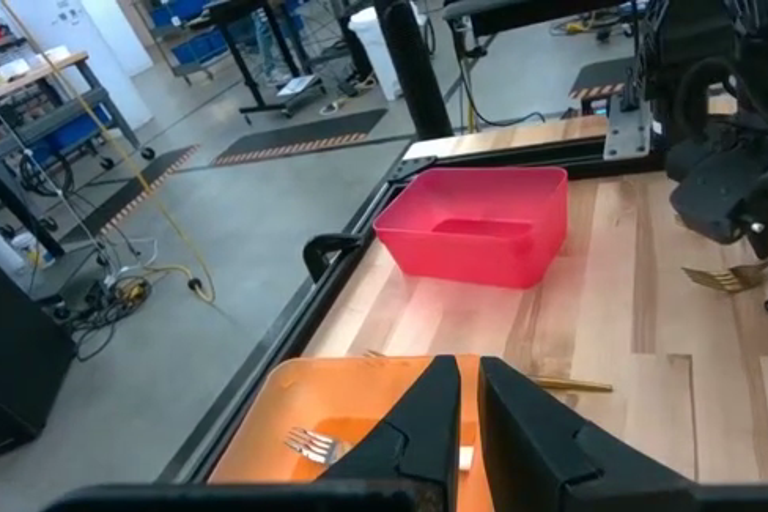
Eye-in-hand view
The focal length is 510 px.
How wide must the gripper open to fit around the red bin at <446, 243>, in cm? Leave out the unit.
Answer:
20.2
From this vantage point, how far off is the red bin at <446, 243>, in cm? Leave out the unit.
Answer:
50.3
